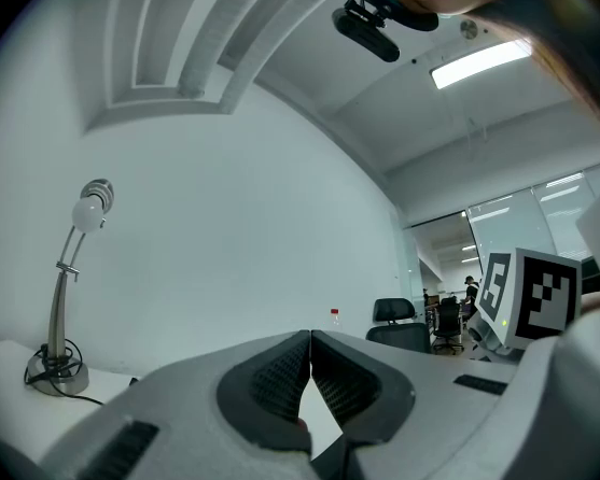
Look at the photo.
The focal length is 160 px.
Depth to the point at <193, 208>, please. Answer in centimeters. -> 50cm
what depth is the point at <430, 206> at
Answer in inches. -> 85in
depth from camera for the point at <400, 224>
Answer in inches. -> 79in
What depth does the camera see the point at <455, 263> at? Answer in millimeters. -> 4250mm
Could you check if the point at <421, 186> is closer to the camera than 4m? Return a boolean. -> true
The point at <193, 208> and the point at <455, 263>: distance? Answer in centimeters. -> 689cm
